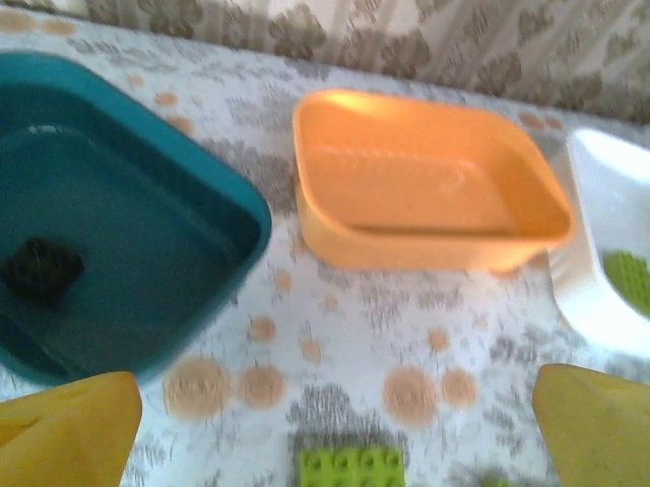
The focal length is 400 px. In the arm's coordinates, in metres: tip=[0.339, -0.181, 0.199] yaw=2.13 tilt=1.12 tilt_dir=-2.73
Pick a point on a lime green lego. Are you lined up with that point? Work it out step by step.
Lime green lego: at (350, 468)
Spot straight below the gripper: (250, 478)
Offset right in the picture ≈ 0.056 m
Offset up in the picture ≈ 0.004 m
Picture right, in the arm's axes = (cos(yaw), sin(yaw)) = (cos(2.13), sin(2.13)) = (-0.531, 0.848)
Picture up, in the arm's axes = (-sin(yaw), cos(yaw)) = (-0.848, -0.531)
Move = offset right · picture right + offset up · picture up = 0.056 · (-0.531, 0.848) + 0.004 · (-0.848, -0.531) = (-0.033, 0.045) m
Goal = tip + move = (0.339, -0.181) + (-0.033, 0.045) = (0.306, -0.136) m
Distance to move = √((-0.033)² + 0.045²) = 0.056 m
Lined up (within 0.02 m)? 0.056 ≥ 0.02, so no
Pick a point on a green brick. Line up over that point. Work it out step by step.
Green brick: at (630, 279)
Spot straight below the gripper: (250, 478)
Offset right in the picture ≈ 0.341 m
Offset up in the picture ≈ 0.169 m
Picture right, in the arm's axes = (cos(yaw), sin(yaw)) = (cos(2.13), sin(2.13)) = (-0.531, 0.848)
Picture up, in the arm's axes = (-sin(yaw), cos(yaw)) = (-0.848, -0.531)
Move = offset right · picture right + offset up · picture up = 0.341 · (-0.531, 0.848) + 0.169 · (-0.848, -0.531) = (-0.324, 0.199) m
Goal = tip + move = (0.339, -0.181) + (-0.324, 0.199) = (0.015, 0.018) m
Distance to move = √((-0.324)² + 0.199²) = 0.380 m
Lined up already (within 0.02 m)? 0.380 ≥ 0.02, so no
